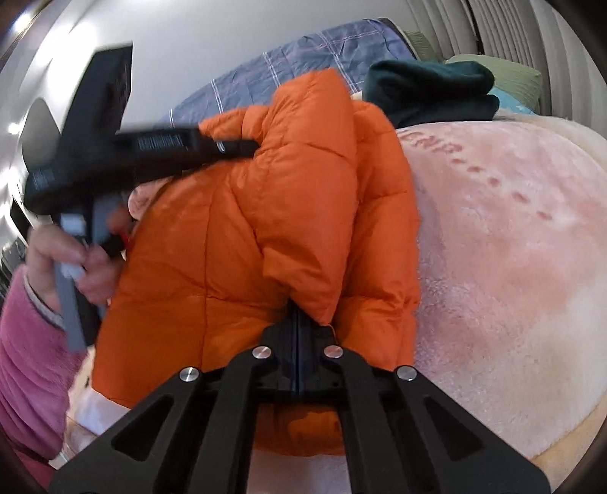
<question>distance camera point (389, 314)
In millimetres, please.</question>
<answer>96 mm</answer>
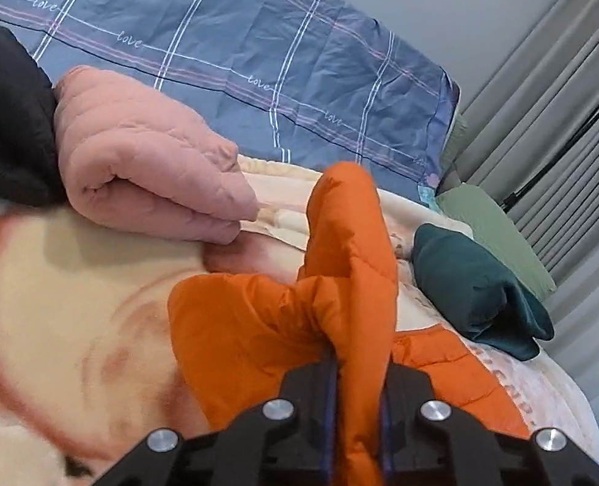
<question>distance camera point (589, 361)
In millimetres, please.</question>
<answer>960 mm</answer>
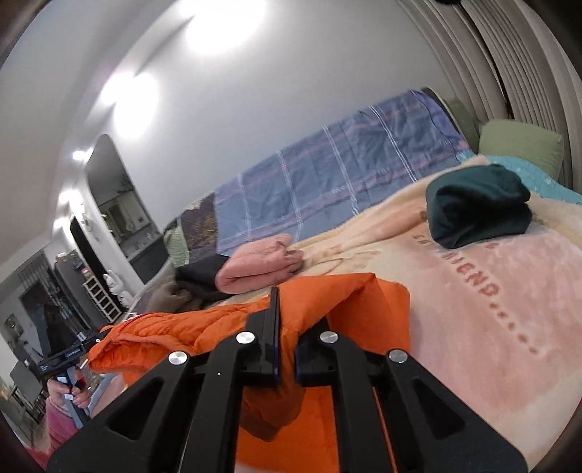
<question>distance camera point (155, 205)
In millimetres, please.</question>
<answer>1808 mm</answer>
